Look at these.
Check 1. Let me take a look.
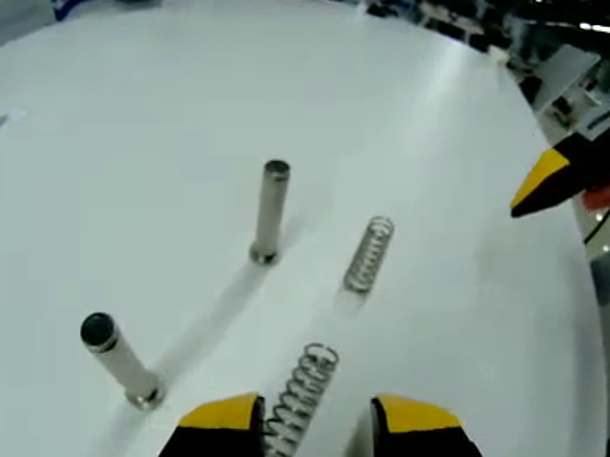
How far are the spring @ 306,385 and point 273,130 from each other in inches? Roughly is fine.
About 8 inches.
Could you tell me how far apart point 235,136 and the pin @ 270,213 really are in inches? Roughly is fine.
About 5 inches.
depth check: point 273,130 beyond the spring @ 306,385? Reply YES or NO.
YES.
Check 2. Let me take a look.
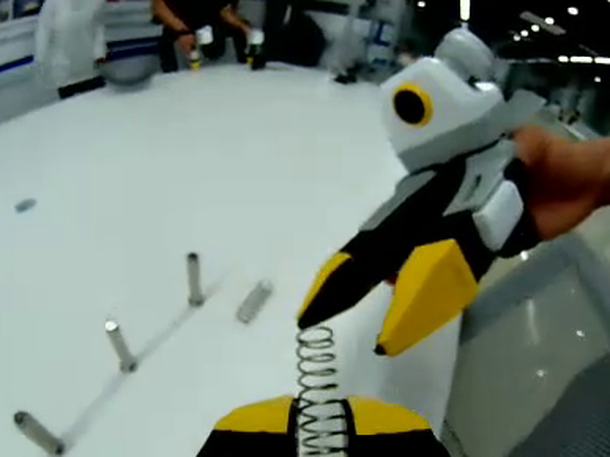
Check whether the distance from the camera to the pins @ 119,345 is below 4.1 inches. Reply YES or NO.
NO.
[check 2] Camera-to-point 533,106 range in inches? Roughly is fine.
About 37 inches.
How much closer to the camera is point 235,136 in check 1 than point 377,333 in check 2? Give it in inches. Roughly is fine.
2 inches.
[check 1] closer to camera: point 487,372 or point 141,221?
Point 487,372.
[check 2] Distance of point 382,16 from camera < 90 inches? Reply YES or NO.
NO.
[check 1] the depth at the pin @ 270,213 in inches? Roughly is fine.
About 6 inches.
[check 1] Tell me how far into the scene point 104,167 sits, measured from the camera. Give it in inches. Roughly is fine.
About 8 inches.
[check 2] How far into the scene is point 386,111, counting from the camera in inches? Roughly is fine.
About 8 inches.
